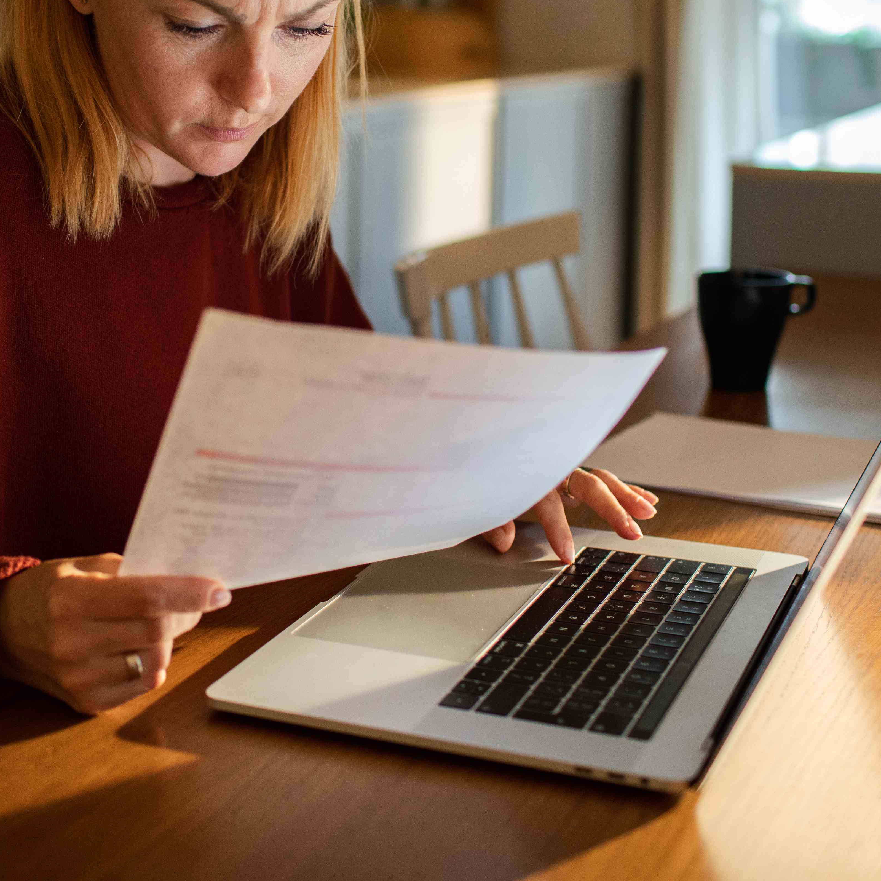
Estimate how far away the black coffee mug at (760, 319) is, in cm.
150.5
